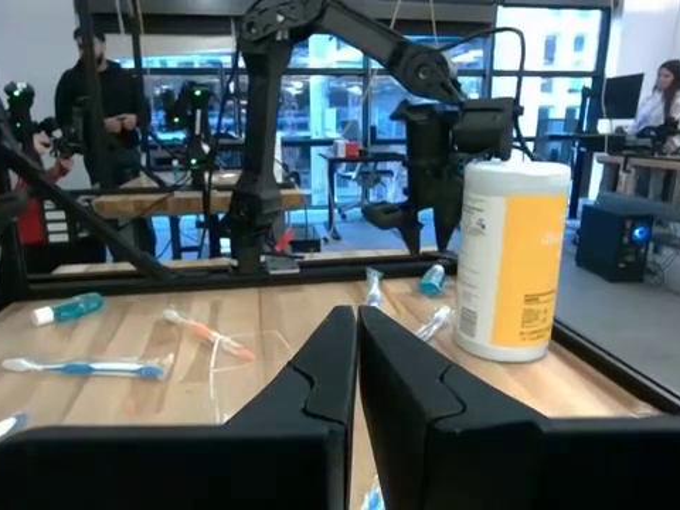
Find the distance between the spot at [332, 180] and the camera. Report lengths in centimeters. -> 454.4 centimeters.
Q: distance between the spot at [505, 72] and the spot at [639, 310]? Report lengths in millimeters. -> 3071 millimeters.
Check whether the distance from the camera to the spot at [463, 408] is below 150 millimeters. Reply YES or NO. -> YES.
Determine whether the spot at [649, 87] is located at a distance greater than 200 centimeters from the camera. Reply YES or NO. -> YES.
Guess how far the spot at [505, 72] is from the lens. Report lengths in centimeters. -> 485.6 centimeters.
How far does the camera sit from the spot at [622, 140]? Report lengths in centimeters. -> 370.7 centimeters.
